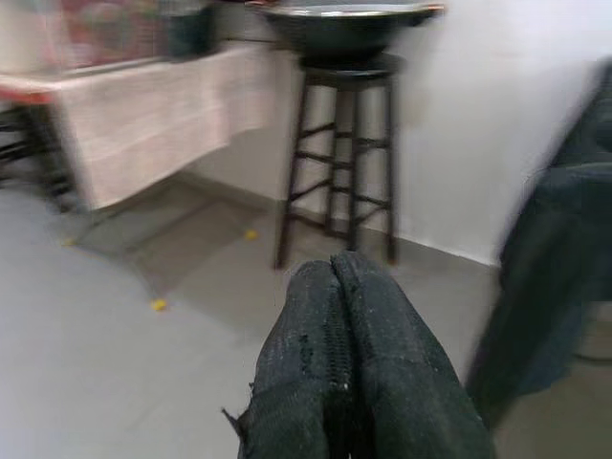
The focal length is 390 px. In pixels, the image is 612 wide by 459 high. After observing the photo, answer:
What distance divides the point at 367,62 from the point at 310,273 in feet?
2.988

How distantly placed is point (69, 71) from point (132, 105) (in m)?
0.112

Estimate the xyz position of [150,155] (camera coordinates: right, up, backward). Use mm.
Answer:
(-331, 158, -802)

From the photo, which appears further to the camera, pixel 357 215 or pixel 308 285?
pixel 357 215

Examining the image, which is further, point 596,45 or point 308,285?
point 596,45

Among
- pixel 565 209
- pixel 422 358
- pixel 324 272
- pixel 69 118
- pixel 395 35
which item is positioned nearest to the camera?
pixel 422 358

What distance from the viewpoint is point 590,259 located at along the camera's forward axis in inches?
10.71

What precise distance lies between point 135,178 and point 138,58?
23.8 centimetres

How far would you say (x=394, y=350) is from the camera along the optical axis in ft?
0.204

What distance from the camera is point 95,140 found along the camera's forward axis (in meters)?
0.698

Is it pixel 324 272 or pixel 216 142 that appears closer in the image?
pixel 324 272

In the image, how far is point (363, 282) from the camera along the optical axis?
7.5 cm

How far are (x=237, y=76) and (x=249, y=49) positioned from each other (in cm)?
7.5

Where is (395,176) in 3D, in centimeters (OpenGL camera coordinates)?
(24.3, 16.0, -112.5)

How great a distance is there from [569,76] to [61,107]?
1.026 m

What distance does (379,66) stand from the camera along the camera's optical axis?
0.888 metres

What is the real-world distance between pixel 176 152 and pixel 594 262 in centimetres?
78.7

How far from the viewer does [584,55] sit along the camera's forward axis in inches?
33.09

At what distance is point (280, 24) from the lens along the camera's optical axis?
83.0 cm

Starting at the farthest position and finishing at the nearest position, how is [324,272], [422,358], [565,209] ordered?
[565,209], [324,272], [422,358]

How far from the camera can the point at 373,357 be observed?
63 mm

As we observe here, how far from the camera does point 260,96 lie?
3.344ft

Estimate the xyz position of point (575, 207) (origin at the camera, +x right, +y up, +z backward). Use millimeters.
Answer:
(200, 19, -295)
